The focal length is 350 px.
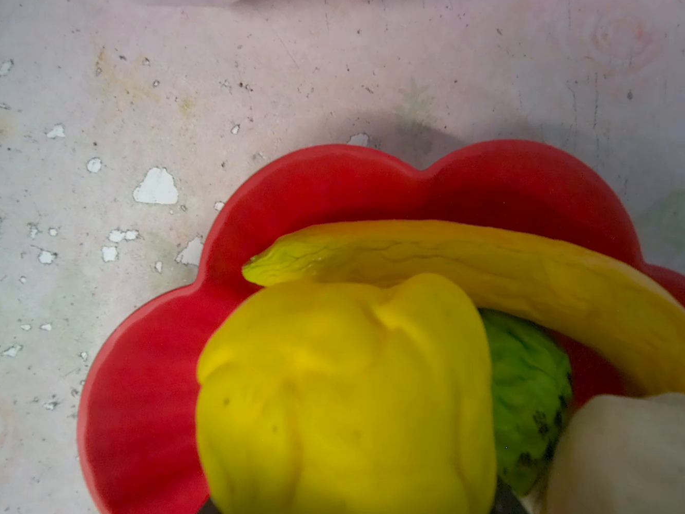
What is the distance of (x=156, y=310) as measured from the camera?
12.5cm

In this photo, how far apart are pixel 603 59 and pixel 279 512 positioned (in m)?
0.229

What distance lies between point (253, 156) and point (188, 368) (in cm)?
9.7

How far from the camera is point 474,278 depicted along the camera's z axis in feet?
0.364

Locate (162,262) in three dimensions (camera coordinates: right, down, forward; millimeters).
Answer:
(-89, 3, 176)

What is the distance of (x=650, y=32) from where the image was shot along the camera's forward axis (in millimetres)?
174

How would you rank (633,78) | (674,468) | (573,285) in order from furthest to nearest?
(633,78), (573,285), (674,468)

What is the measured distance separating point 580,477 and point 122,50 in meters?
0.240

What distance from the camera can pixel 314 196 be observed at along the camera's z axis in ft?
0.435

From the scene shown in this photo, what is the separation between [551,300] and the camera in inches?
4.27

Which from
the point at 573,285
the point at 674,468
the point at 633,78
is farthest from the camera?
the point at 633,78

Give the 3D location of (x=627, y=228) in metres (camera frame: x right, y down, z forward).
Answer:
(0.103, -0.010, 0.123)

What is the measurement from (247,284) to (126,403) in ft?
0.198

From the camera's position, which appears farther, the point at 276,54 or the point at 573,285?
the point at 276,54

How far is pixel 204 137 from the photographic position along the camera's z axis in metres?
0.176

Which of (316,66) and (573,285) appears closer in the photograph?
(573,285)

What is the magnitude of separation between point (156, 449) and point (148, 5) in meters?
0.191

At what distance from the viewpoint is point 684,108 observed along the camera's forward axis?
0.573 ft

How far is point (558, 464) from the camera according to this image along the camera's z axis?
0.095m

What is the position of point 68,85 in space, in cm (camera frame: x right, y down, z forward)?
(-13.3, -7.8, 17.6)

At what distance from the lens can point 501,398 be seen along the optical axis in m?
0.107

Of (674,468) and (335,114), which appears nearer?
(674,468)

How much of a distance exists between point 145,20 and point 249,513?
8.04 inches
